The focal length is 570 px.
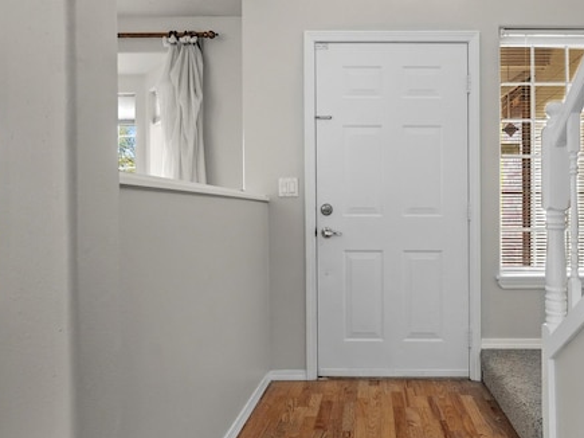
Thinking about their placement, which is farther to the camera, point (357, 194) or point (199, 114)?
point (199, 114)

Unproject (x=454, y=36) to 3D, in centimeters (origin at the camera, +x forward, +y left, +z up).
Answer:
(350, -95, 106)

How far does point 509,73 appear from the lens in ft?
12.0

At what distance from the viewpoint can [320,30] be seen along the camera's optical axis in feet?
11.5

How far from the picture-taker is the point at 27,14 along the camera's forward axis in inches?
42.9

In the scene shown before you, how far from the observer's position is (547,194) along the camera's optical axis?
2065mm

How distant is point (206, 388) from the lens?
81.0 inches

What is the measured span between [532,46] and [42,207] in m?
3.38

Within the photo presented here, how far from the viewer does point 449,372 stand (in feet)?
11.2

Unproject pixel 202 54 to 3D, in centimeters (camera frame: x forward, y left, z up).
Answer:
(466, 72, 131)

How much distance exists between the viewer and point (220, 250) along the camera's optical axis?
2332 mm

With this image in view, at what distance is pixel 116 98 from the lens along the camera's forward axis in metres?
1.29

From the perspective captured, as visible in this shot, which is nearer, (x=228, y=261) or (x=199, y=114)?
(x=228, y=261)

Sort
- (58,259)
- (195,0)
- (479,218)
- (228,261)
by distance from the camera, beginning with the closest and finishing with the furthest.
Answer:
(58,259), (228,261), (479,218), (195,0)

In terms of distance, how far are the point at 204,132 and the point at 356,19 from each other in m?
1.64

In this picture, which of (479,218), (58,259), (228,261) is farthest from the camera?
(479,218)

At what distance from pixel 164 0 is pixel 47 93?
3.62m

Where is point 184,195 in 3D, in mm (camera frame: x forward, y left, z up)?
(1842, 347, 75)

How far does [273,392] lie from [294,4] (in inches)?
89.7

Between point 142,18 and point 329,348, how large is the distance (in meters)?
3.07

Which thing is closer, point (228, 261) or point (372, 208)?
point (228, 261)

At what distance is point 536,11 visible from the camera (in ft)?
11.6

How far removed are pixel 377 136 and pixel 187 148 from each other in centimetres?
167
